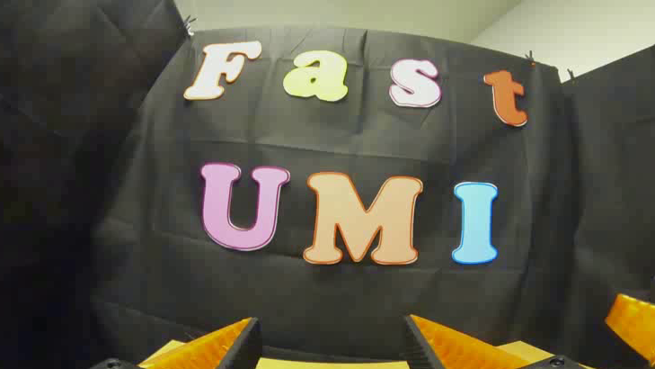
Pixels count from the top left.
- the surface at <109, 268> z distance from camera: 71.4 cm.
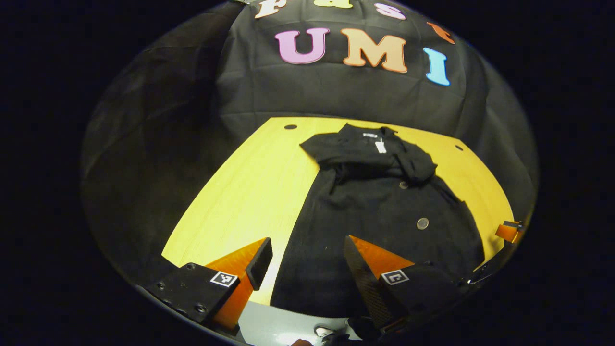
- the wooden table @ <250, 192> z distance from camera: 28.7 cm.
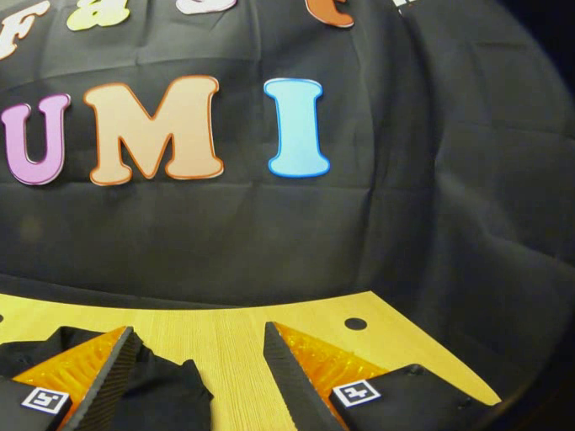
- the black cloth wall @ <195, 241> z distance from camera: 68.2 cm.
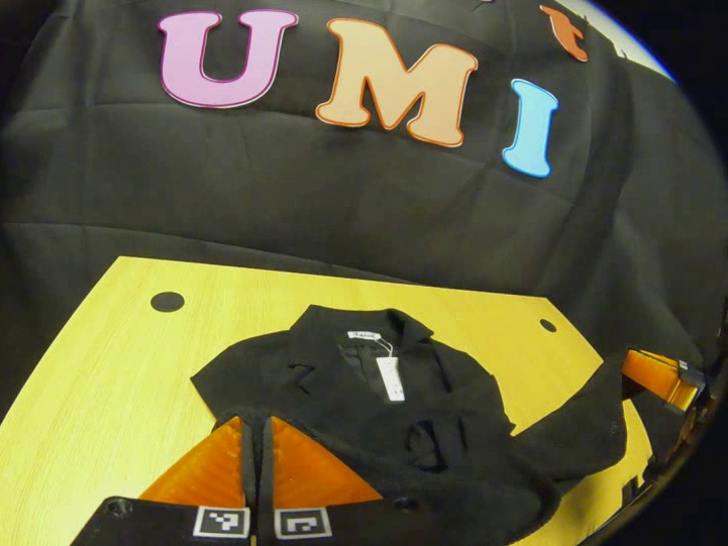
- the yellow wooden bench @ <101, 391> z distance from camera: 22.4 cm.
